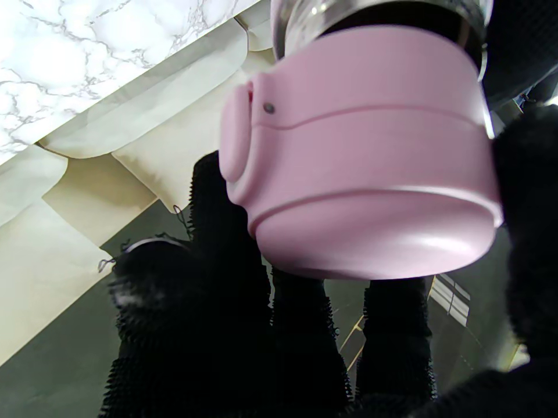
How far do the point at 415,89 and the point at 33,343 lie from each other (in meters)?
0.572

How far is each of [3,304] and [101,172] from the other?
0.229 m

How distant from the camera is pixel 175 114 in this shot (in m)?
0.624

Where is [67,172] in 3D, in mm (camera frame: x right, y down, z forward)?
(-335, -58, 534)

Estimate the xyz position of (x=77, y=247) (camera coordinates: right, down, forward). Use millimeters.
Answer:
(-306, 59, 509)

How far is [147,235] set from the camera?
1.841ft

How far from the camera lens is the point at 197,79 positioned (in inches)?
25.09

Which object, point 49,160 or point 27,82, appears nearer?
point 27,82

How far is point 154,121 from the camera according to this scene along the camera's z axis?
0.600 metres

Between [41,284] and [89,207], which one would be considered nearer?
[41,284]

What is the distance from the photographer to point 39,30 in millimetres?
274

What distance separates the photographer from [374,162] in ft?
0.215

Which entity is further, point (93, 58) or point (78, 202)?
point (78, 202)

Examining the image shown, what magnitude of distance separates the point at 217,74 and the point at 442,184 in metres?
0.670

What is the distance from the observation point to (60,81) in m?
0.345

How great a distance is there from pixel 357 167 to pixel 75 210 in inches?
22.34

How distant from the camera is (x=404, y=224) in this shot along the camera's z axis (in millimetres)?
66
